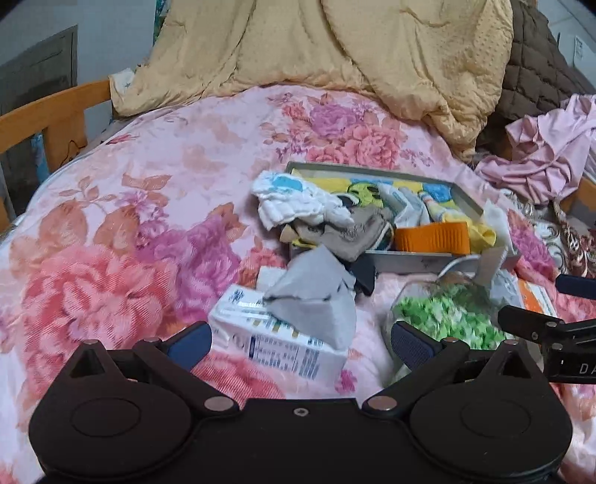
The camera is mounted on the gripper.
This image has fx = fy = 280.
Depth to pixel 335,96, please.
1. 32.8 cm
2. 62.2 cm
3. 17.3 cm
2

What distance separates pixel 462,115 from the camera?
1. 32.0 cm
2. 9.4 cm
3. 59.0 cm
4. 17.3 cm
3

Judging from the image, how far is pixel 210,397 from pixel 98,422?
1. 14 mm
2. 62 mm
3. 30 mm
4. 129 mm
3

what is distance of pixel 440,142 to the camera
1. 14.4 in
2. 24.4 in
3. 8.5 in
2

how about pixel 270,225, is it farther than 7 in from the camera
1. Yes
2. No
1

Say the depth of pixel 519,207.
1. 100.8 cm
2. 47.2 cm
2

